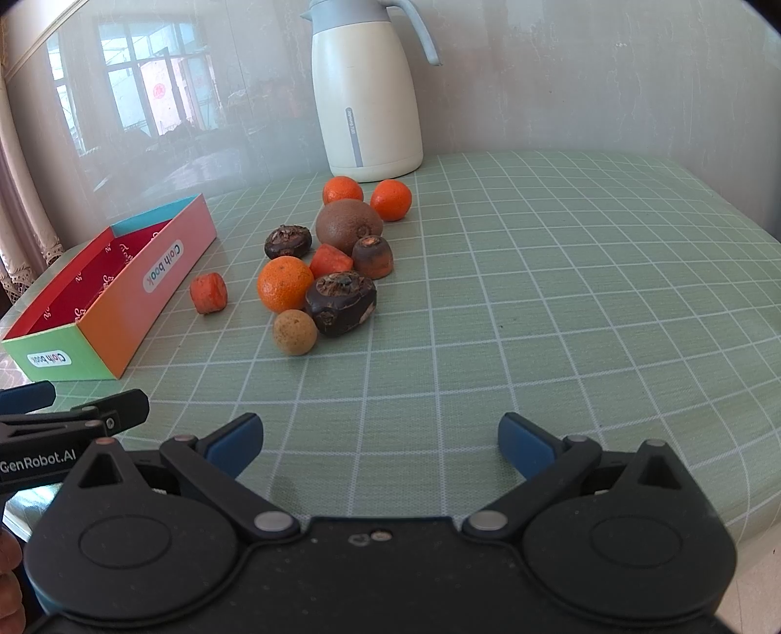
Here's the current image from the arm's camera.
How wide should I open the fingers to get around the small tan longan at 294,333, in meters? 0.025 m
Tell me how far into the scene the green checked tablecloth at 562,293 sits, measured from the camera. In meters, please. 0.222 m
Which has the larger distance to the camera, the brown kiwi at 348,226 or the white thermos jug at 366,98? the white thermos jug
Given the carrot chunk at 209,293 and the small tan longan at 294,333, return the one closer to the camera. the small tan longan
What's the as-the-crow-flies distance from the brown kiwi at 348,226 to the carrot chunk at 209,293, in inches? 4.6 in
